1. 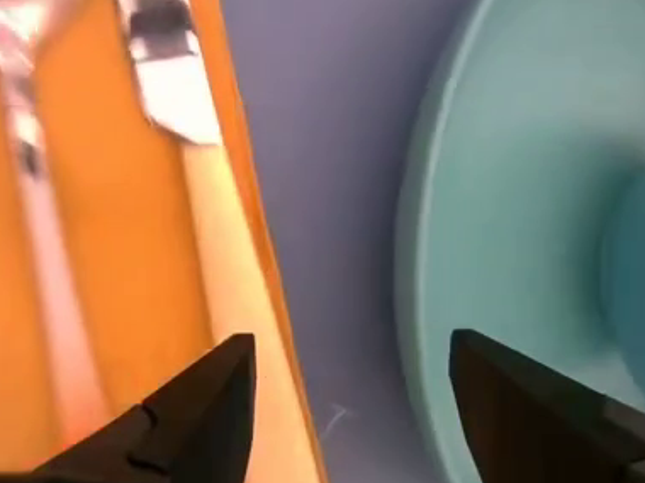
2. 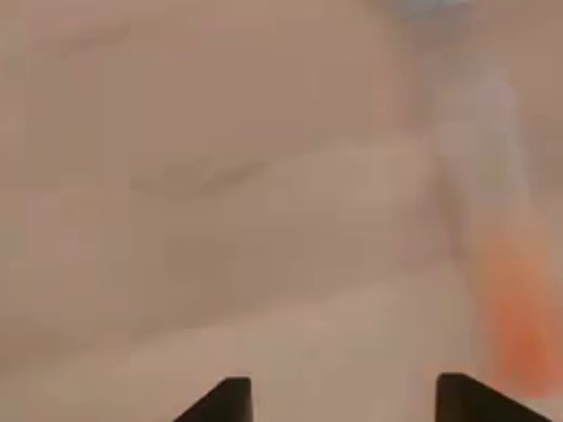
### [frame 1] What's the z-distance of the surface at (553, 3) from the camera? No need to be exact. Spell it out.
eight inches

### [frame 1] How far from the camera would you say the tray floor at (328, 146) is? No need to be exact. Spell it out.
seven inches

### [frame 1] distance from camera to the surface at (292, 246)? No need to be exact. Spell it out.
six inches

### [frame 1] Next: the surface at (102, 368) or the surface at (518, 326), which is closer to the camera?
the surface at (102, 368)

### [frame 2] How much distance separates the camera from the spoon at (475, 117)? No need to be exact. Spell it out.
eleven inches

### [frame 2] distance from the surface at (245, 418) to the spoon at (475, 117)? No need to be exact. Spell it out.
eight inches

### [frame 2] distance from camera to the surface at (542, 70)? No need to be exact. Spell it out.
eleven inches

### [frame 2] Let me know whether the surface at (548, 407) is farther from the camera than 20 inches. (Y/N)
N

